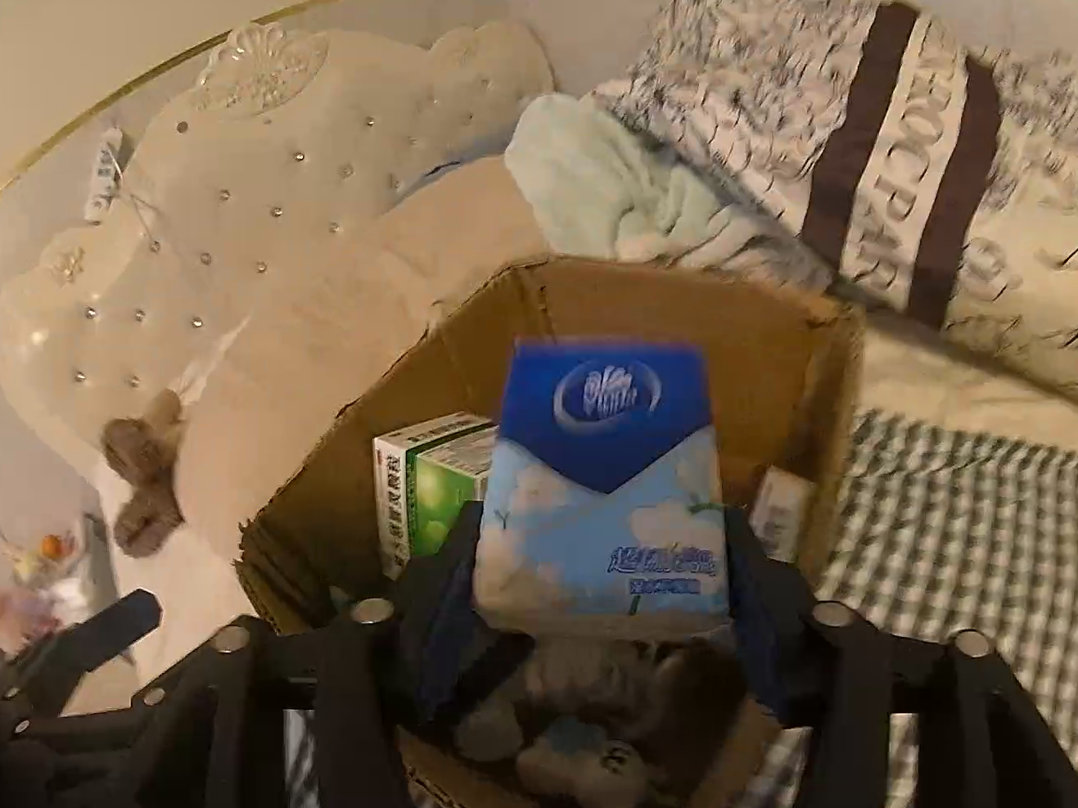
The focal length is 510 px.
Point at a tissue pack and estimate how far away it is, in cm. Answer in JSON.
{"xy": [602, 520], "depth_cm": 9.9}
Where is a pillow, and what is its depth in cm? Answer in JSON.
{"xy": [1011, 227], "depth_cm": 27.1}
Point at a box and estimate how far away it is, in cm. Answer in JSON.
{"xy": [778, 349], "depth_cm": 27.6}
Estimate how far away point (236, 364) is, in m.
0.383
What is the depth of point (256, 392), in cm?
35.6
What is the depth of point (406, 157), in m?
1.017
